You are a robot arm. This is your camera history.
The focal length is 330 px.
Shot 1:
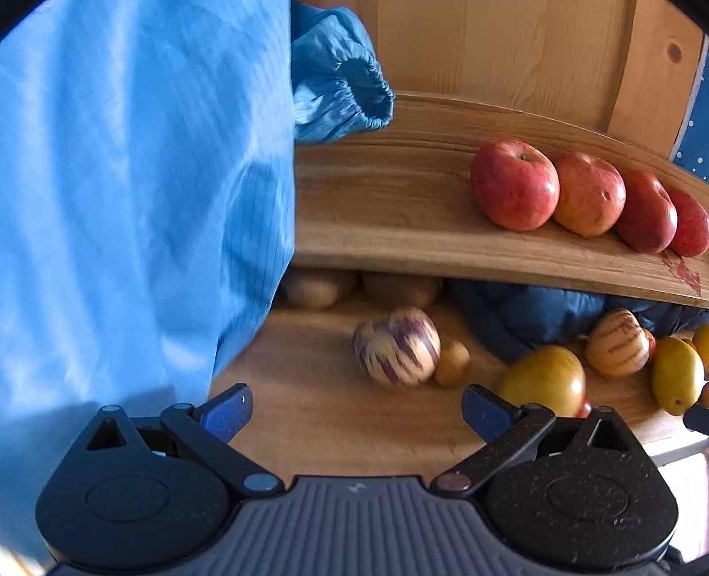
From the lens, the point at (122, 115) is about 8.7 centimetres away.
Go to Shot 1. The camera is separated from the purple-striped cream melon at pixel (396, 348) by 19.1 centimetres.
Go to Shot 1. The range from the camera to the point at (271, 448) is 18.8 centimetres.
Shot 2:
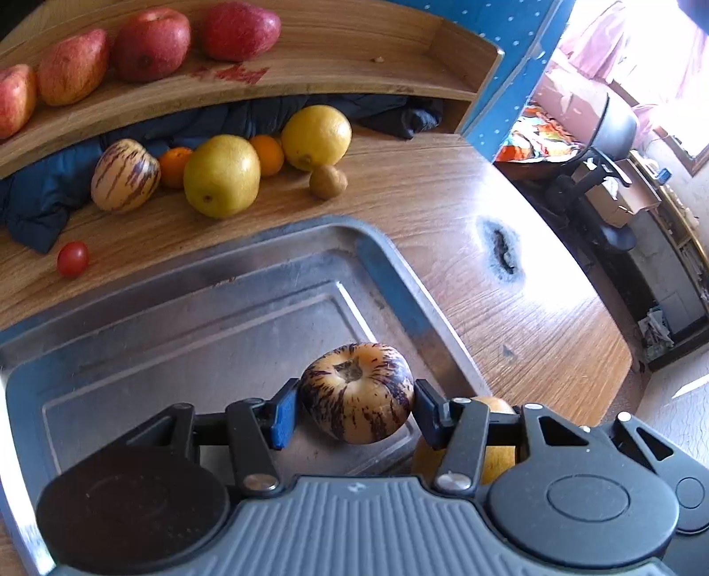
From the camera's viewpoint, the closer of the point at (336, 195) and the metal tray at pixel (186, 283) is the metal tray at pixel (186, 283).
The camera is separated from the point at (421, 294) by 21.2 centimetres.
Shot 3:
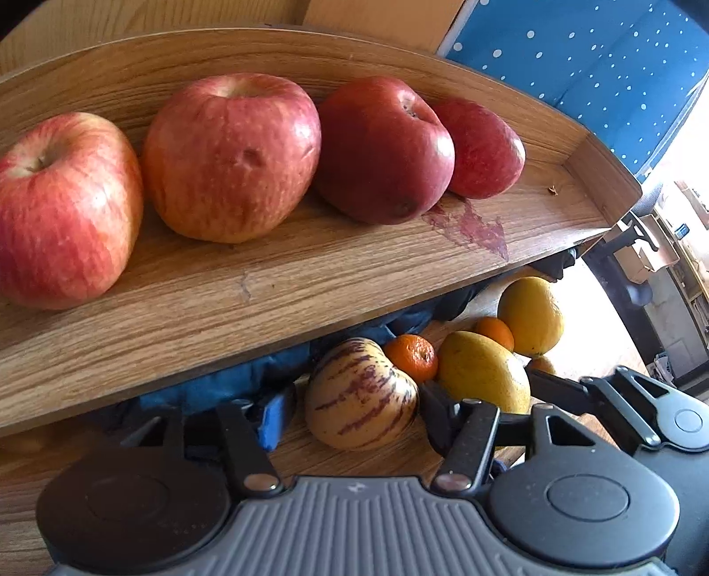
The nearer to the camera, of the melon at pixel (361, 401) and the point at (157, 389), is the point at (157, 389).
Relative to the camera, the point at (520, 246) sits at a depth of 19.6 centimetres.
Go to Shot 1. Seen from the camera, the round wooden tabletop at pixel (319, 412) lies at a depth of 20.4 centimetres.
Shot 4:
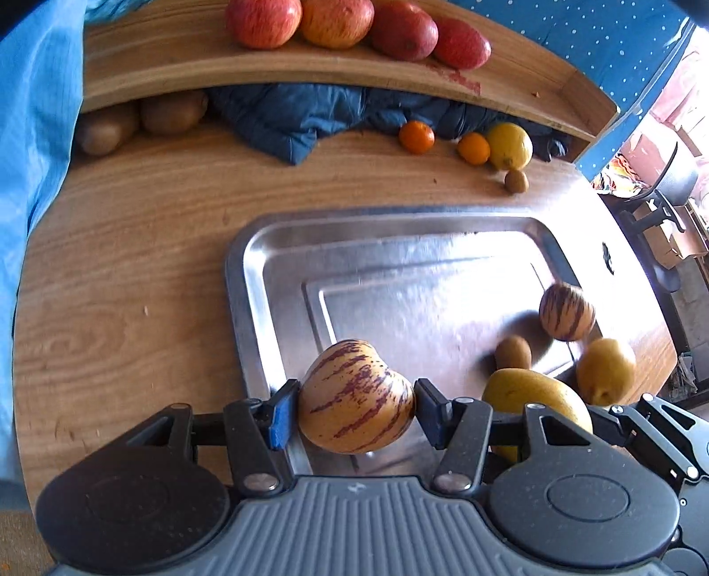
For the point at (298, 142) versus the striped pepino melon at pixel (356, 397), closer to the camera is the striped pepino melon at pixel (356, 397).
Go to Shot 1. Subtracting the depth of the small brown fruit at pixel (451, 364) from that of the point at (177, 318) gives -4.2 centimetres.
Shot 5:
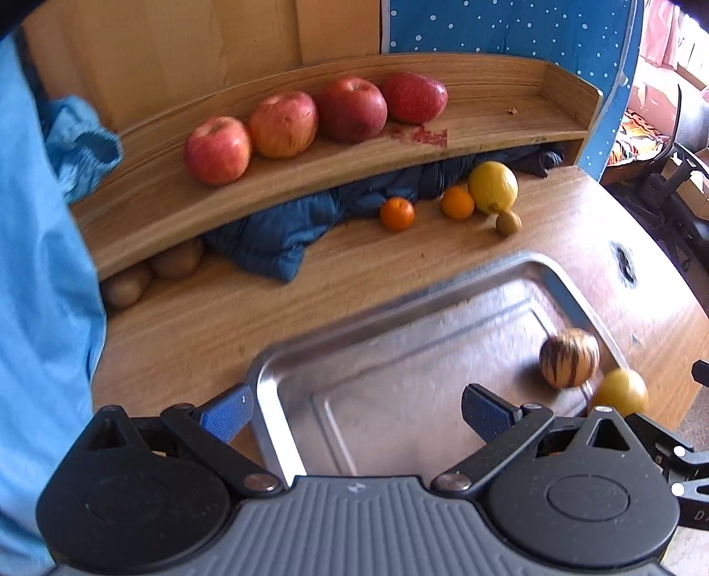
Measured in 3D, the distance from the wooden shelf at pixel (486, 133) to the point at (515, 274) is 16.7 centimetres.
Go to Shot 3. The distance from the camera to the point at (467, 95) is 18.0 centimetres.
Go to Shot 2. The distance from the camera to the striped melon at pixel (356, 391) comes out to 12.3 centimetres.
